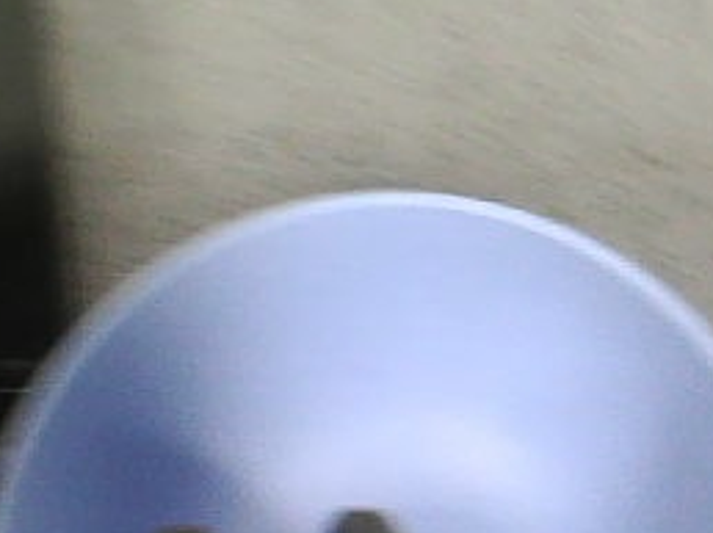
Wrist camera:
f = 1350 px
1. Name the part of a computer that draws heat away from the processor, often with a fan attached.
The heat sink
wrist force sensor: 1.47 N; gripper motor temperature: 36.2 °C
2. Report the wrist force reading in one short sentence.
The wrist force sensor reads 1.47 N.
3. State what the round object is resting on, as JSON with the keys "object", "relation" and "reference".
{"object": "light-blue dish", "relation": "on", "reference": "greyish-beige surface"}
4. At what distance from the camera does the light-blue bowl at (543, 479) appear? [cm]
roughly 30.7cm
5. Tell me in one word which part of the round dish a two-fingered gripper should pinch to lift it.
Rim
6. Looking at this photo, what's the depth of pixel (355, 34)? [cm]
roughly 39.5cm
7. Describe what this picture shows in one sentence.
A blurry close-up shows part of a round, light-blue dish on a greyish-beige surface, with a dark area along the left edge and small dark shapes at the bottom.
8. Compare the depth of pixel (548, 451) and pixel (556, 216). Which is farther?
pixel (556, 216)
